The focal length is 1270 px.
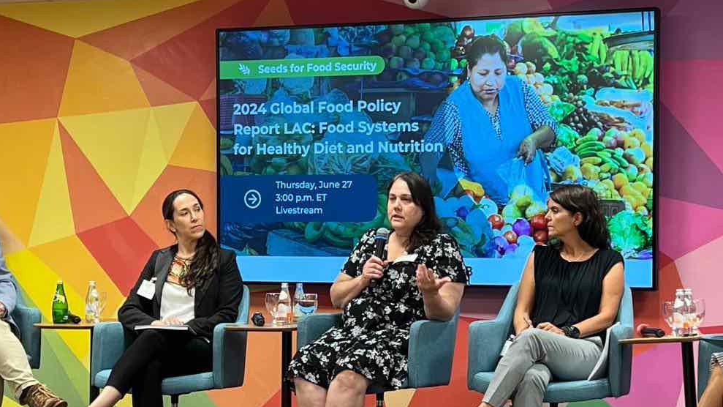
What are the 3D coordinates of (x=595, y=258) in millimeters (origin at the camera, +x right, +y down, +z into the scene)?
(974, 226, 5232)

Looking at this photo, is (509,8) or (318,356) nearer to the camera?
(318,356)

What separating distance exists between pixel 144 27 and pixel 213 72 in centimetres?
50

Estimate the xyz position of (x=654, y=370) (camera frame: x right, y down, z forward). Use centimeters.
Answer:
(139, 79, 592)

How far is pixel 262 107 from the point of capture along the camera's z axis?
21.6 feet

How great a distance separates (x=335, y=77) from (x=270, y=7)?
583 millimetres

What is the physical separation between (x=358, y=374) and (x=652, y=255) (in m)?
1.63

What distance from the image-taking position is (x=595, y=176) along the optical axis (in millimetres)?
5919

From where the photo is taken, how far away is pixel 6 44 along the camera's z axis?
23.8 feet

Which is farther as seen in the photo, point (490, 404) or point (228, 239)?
point (228, 239)

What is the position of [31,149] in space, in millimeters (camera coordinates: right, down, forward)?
(-1848, -300, 7202)

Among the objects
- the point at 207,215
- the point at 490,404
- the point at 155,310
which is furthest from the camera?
the point at 207,215

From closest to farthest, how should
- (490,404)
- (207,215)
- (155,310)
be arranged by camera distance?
(490,404) < (155,310) < (207,215)

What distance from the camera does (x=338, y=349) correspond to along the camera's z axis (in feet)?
16.9

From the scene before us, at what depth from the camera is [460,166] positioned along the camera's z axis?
619 cm

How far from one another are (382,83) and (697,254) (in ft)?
5.80

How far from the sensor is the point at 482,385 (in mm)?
5025

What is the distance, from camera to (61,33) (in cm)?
715

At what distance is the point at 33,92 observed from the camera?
7.19m

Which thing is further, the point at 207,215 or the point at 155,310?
the point at 207,215

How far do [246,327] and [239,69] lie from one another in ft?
5.88

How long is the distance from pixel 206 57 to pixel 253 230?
0.98m

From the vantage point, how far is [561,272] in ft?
17.2
